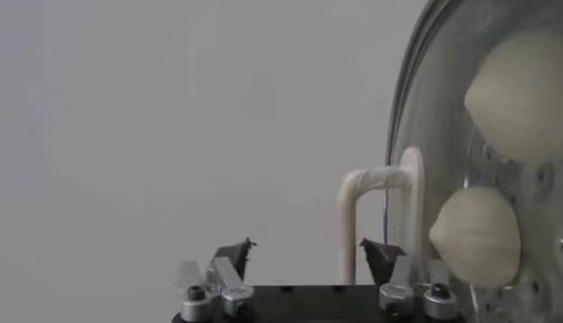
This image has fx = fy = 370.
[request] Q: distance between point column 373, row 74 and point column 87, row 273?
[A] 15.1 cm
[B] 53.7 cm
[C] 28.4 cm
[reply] B
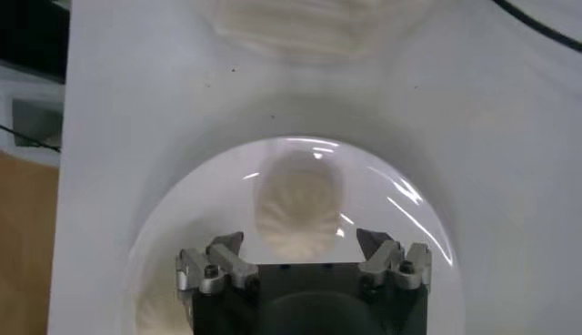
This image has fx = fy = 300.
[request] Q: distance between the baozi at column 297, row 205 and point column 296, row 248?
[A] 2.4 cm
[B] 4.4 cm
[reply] B
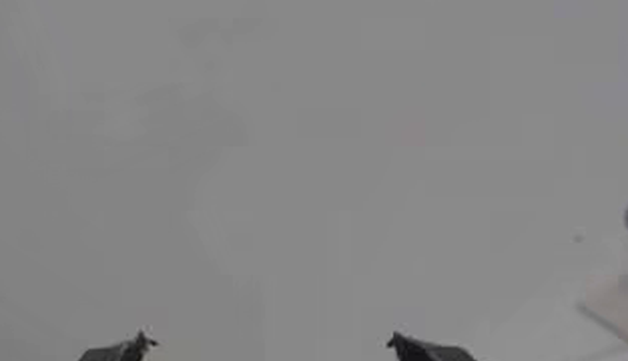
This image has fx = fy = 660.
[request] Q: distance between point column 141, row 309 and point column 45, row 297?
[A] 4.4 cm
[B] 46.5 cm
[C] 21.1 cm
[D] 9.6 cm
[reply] D
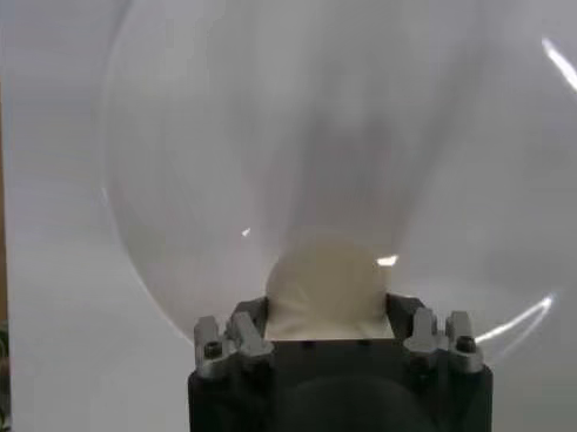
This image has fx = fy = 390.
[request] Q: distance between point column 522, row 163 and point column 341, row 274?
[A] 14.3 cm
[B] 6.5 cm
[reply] A
